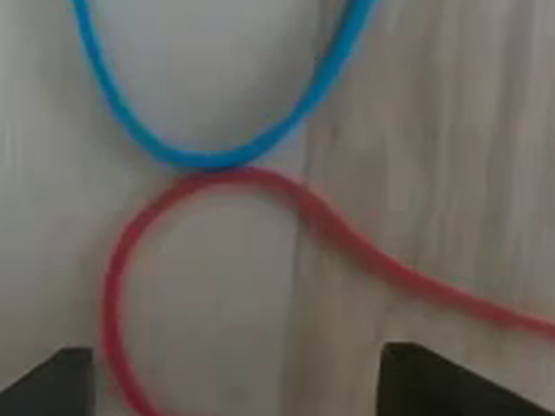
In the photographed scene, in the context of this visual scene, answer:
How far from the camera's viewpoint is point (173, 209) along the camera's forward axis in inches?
4.34

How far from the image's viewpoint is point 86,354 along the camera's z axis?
10.4cm

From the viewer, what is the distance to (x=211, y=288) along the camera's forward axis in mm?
112

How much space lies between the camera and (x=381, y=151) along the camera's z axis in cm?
11.6

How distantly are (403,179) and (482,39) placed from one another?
0.02 m

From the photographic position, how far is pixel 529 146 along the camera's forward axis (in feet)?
0.40

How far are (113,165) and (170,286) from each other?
0.02 m

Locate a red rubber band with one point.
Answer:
[364, 373]

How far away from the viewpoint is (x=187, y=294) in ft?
0.37

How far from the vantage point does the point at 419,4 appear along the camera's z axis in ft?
0.38

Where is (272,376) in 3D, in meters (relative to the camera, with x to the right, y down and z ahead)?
(-0.001, 0.022, 0.115)

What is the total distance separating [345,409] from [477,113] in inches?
1.65

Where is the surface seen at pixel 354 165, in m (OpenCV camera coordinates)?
(0.009, -0.005, 0.115)

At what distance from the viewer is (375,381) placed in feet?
0.39
